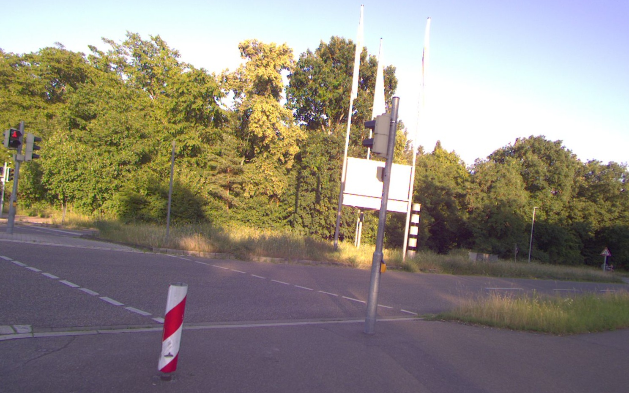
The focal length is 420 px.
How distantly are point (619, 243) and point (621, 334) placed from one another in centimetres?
8314

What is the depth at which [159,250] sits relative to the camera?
43.3ft

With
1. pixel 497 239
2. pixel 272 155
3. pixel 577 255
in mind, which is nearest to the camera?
pixel 272 155

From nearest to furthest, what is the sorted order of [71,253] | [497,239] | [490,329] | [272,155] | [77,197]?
1. [490,329]
2. [71,253]
3. [77,197]
4. [272,155]
5. [497,239]

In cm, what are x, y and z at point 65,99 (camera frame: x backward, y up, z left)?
(-4150, 892, 2385)

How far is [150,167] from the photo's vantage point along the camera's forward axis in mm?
39244

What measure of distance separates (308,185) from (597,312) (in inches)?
1444

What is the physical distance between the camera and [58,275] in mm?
7831

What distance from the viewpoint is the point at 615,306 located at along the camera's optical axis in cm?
1132

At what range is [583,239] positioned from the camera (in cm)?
7090

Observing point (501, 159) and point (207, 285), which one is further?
point (501, 159)

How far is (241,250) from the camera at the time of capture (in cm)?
1441

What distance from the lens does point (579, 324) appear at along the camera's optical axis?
8293mm

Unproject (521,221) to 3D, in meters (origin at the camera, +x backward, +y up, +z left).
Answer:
(-60.57, -3.59, -30.57)

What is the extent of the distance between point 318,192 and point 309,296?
104ft

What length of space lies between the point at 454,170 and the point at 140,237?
2508 inches

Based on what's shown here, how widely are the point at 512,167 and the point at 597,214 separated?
22066mm

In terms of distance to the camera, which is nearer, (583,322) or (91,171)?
(583,322)

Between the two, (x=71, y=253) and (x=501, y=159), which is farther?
(x=501, y=159)

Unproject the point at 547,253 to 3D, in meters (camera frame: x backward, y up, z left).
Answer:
(-66.19, -8.86, -37.76)

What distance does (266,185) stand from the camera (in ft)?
131

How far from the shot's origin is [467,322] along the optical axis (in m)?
7.98

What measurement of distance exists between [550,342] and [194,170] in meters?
35.7
